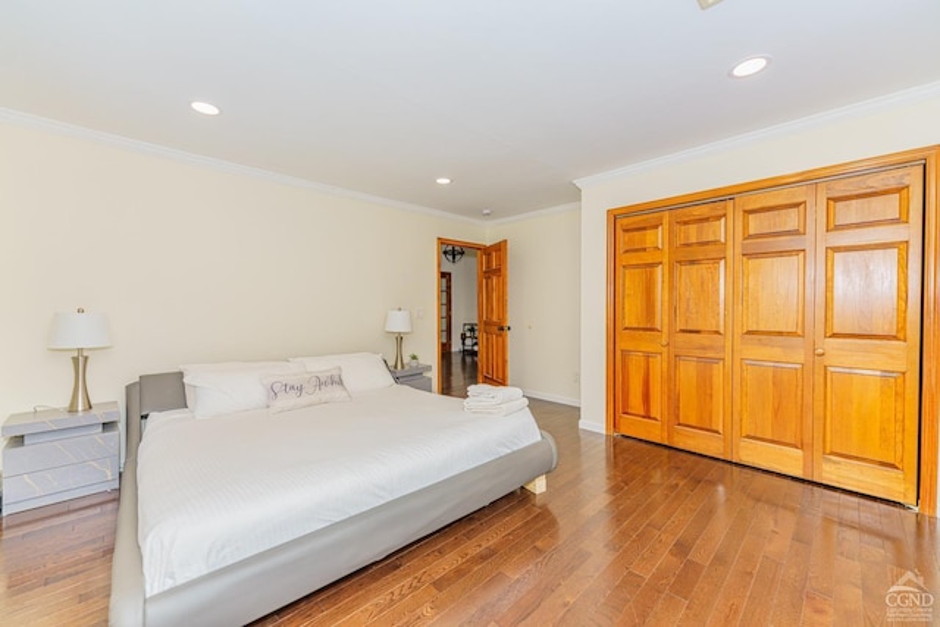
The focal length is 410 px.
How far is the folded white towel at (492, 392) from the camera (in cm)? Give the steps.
Edge pixels: (467, 391), (523, 396)
Physical size ≈ 39.1 cm
Apparent size = √((523 - 467)² + (396 - 391)²) = 56 px
Distance from the camera = focal length × physical size / apparent size = 410 × 39.1 / 56 = 286.3 cm
